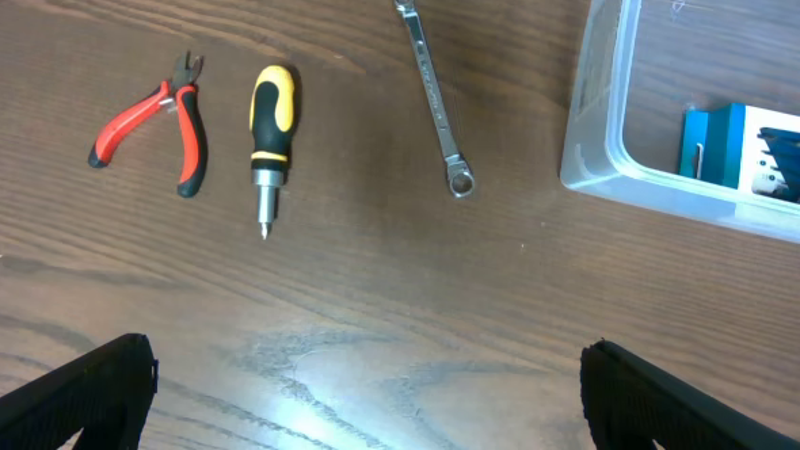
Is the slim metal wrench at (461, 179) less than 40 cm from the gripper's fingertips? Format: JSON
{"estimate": true}
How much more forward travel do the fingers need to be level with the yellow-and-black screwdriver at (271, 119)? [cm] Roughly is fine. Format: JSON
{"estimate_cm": 22}
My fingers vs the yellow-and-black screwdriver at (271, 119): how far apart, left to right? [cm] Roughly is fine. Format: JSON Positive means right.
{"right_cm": -7}
